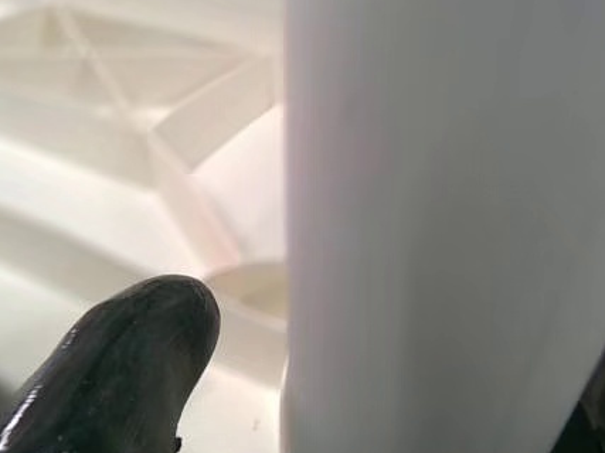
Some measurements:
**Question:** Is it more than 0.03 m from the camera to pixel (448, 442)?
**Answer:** Yes.

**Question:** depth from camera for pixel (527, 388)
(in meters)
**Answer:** Around 0.062 m.

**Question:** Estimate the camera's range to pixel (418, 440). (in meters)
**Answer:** Around 0.063 m.

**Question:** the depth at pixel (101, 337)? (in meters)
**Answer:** Around 0.070 m.

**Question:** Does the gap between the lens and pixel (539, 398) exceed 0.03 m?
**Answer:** Yes.

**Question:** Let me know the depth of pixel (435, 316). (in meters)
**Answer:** Around 0.054 m.

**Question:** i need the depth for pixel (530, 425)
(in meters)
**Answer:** Around 0.067 m.

